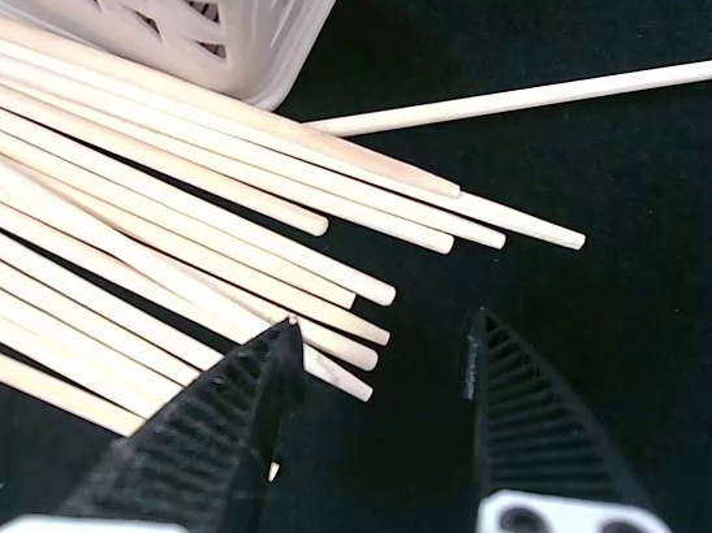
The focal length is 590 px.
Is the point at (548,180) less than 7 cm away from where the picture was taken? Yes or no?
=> No
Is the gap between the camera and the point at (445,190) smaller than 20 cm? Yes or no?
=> Yes
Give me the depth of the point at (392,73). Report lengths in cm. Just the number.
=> 17.2
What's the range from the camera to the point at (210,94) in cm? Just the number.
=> 15.2
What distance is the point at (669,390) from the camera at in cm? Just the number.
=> 16.5
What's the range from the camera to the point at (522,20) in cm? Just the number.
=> 17.9
